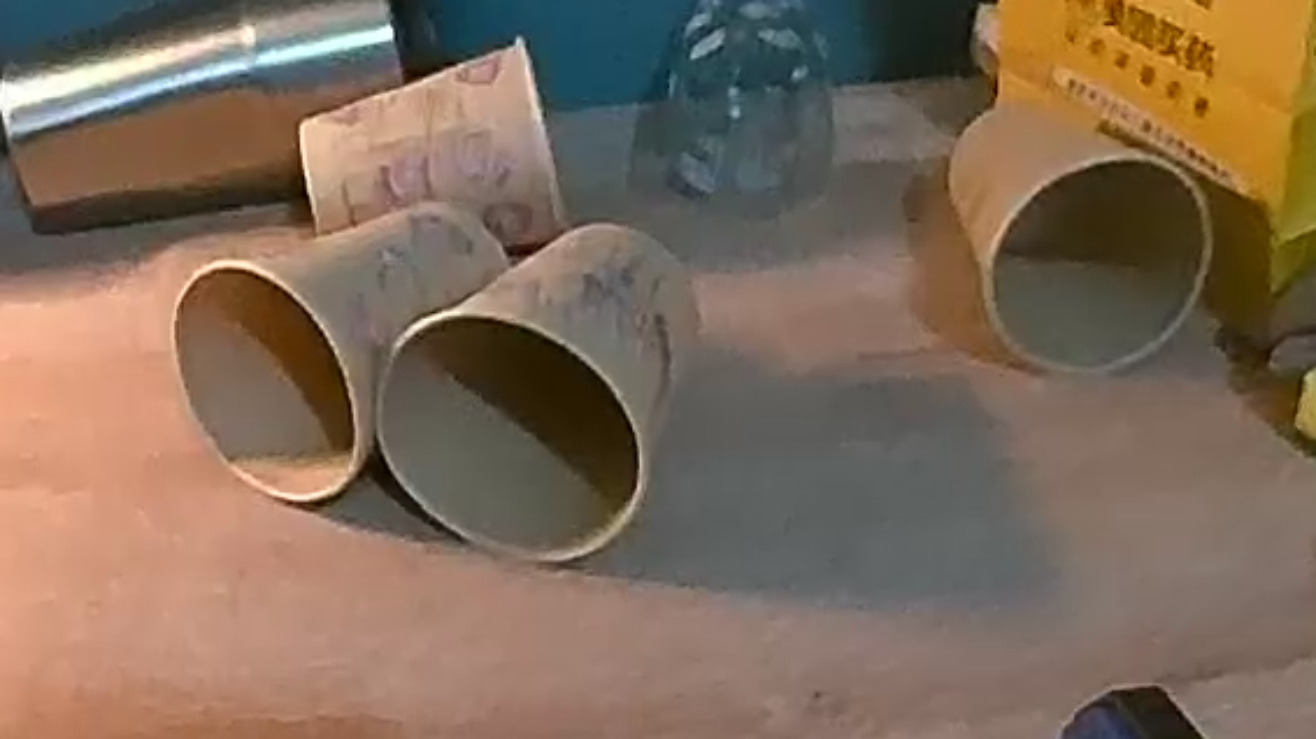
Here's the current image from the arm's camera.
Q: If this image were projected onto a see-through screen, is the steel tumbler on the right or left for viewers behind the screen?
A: right
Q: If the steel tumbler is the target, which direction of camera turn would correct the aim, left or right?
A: left
